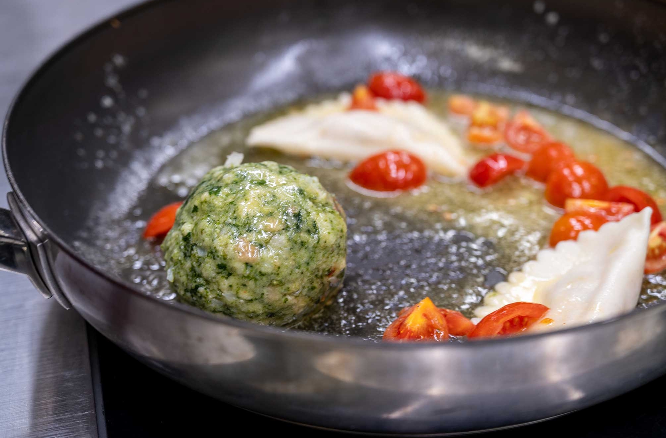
depth of the green breadcrumb dumpling crust
In metres, please. Leave out the unit. 0.316
how far the green breadcrumb dumpling crust at (x=258, y=244) from the spot at (x=18, y=315)
In metres, please. Leave out the unit. 0.105
Is the spot at (x=660, y=33) nearer to the camera than the spot at (x=18, y=315), or the other way round? spot at (x=18, y=315)
Calculate the distance from the quartered tomato at (x=509, y=320) to the spot at (x=660, y=33). In metres, please. Leave out the unit. 0.208
What depth would a depth sensor at the camera report for the quartered tomato at (x=509, y=320), in metres? Leave out the unit. 0.332
